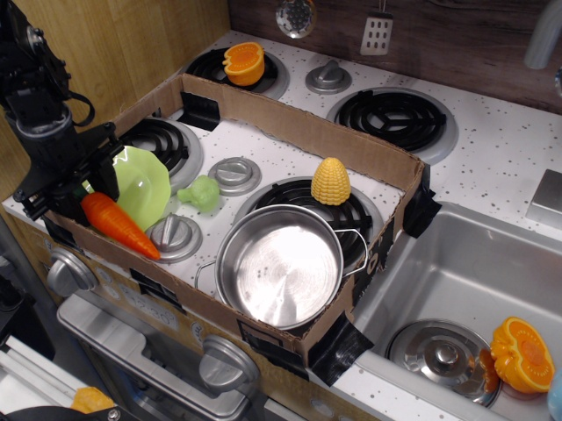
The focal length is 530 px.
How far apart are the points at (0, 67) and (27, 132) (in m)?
0.07
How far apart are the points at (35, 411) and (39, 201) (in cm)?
21.1
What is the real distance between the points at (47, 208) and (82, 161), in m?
0.05
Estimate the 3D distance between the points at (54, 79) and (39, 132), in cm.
4.6
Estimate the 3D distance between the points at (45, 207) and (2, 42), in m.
0.16
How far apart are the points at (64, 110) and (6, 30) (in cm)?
9.3
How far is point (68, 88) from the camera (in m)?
0.40
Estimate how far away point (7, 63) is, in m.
0.34
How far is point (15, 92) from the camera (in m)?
0.37
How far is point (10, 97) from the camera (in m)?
0.37
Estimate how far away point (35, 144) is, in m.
0.41
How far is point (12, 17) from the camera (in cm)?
32.1
